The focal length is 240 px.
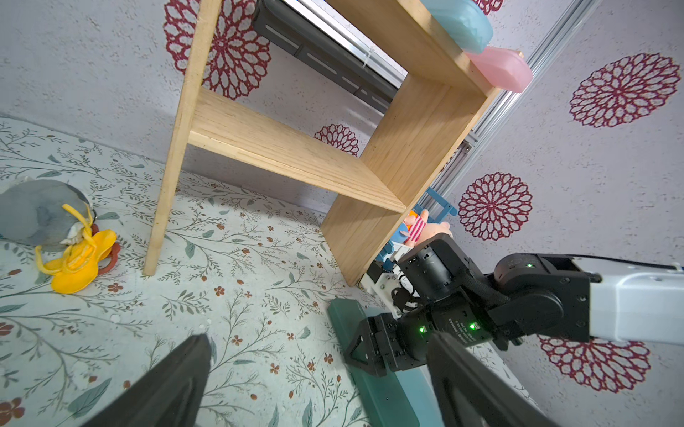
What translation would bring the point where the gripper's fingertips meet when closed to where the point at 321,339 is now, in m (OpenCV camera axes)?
(-0.007, 0.143, 0.292)

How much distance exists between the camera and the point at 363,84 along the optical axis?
20.31 inches

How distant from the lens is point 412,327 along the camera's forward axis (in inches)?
12.38

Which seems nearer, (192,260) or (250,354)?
(250,354)

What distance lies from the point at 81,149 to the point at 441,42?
0.637 meters

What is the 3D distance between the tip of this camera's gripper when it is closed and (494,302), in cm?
23.7

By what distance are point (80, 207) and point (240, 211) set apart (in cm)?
26.4

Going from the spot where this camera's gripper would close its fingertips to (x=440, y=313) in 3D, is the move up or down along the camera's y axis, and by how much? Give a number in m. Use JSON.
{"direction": "down", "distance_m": 0.065}

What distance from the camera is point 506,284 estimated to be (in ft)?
0.804

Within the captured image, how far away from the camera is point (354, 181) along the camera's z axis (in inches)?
16.41

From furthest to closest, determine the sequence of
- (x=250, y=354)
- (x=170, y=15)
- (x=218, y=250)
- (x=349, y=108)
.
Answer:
1. (x=349, y=108)
2. (x=170, y=15)
3. (x=218, y=250)
4. (x=250, y=354)

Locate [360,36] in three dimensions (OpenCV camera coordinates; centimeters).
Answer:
(8.1, -37.7, 54.8)

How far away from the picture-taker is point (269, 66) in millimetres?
558

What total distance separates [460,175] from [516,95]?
27.3 centimetres

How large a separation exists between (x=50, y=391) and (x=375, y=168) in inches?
21.60

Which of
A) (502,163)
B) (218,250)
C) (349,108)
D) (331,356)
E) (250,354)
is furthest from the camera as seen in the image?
(502,163)

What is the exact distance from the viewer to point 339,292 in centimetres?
49.4

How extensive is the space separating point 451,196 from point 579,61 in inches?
18.34

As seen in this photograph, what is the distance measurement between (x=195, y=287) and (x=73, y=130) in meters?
0.453

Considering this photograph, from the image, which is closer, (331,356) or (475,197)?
(331,356)

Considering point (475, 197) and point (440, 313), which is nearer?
point (440, 313)

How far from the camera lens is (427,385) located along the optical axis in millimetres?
419

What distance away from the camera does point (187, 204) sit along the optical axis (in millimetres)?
466

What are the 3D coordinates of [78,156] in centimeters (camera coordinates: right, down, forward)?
(-45.4, -9.5, 43.9)

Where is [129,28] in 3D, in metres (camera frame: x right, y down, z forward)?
(-0.370, -0.328, 0.453)

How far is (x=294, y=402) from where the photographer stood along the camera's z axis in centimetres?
29.9

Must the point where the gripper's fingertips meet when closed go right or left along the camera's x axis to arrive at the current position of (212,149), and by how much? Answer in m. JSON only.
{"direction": "left", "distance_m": 0.128}
